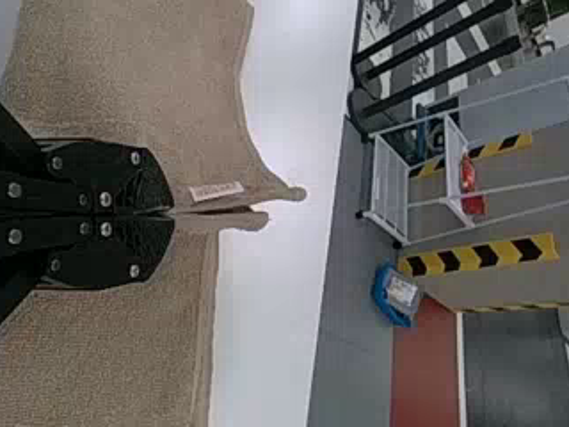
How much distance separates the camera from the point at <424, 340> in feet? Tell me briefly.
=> Looks like 7.4 ft.
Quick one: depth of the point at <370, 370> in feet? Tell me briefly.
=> Around 5.9 ft.
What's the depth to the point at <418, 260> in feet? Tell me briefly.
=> The point at <418, 260> sits about 7.1 ft away.
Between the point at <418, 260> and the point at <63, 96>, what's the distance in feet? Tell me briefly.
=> Roughly 7.0 ft.
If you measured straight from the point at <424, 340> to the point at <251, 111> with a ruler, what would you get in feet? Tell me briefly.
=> The distance is about 7.2 ft.
